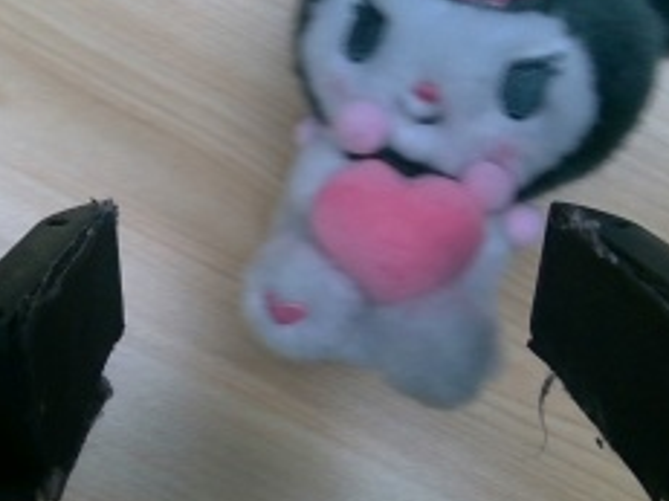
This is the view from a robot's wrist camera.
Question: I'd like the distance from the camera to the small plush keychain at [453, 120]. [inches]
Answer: 4.4

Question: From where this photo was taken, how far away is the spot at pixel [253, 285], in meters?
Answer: 0.123

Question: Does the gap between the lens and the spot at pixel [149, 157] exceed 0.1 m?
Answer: Yes.

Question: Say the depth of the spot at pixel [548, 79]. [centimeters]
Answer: 11.1

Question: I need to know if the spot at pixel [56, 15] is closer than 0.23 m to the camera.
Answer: Yes.

